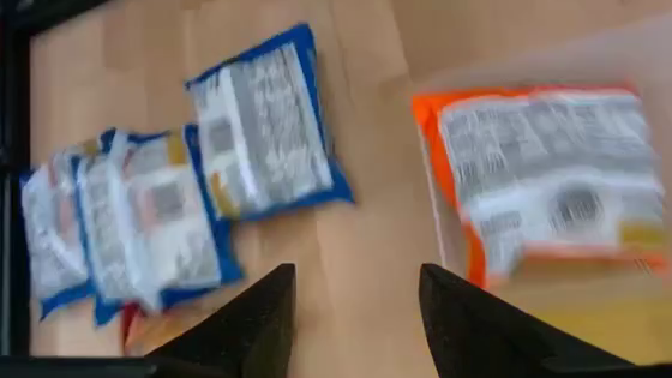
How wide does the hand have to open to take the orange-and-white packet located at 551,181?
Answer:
11.4 cm
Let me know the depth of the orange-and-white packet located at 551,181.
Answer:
19.0 cm
